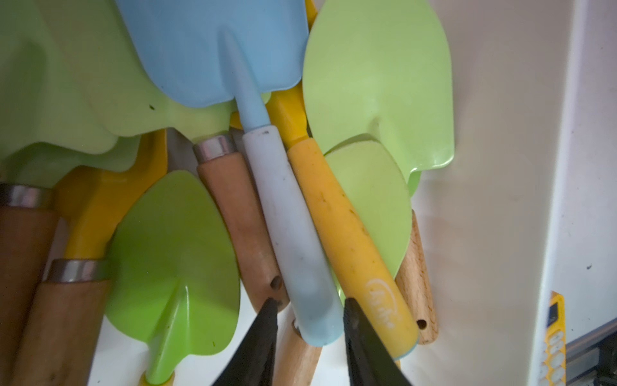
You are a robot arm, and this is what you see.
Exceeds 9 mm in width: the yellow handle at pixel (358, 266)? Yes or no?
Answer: Yes.
